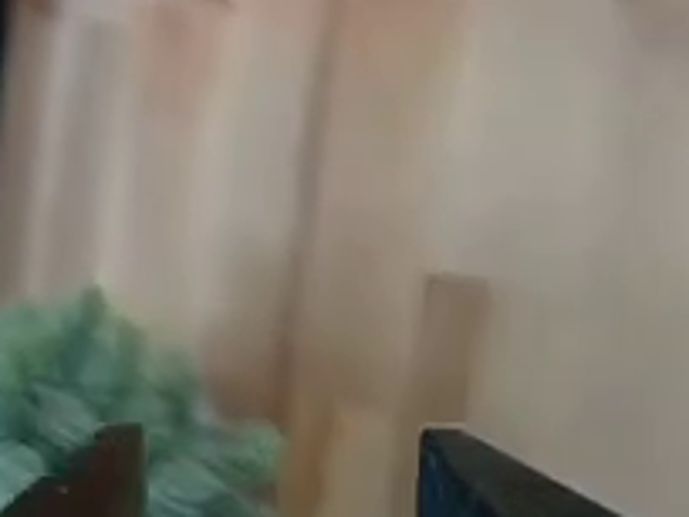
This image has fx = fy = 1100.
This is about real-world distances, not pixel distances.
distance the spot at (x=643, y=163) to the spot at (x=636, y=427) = 8 centimetres
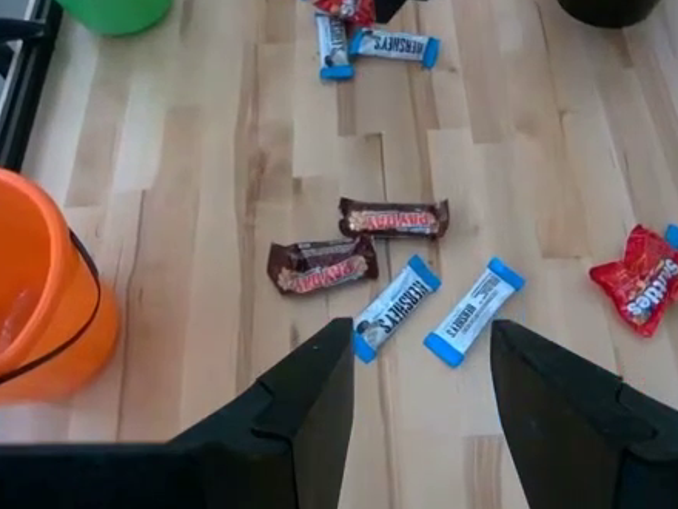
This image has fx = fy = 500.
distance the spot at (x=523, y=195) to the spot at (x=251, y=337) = 27 centimetres
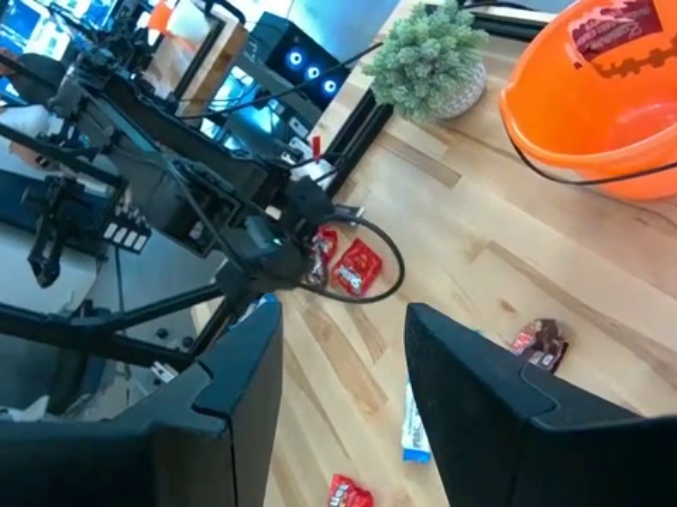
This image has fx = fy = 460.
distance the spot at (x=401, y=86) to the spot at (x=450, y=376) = 54 centimetres
